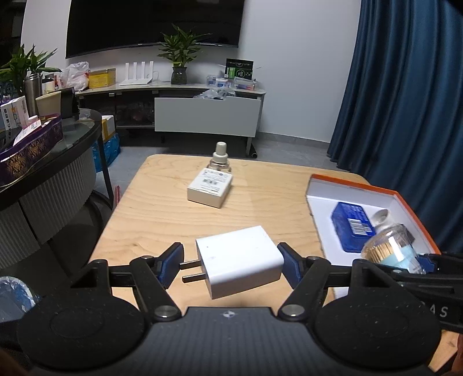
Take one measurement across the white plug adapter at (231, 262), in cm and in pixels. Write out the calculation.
True span ≈ 4.1 cm
Opposite edges: (225, 233), (238, 293)
Apparent span = √((238 - 225)² + (293 - 233)²) = 61 px
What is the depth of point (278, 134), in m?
1.74
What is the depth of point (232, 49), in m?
1.31
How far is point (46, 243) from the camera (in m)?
0.45
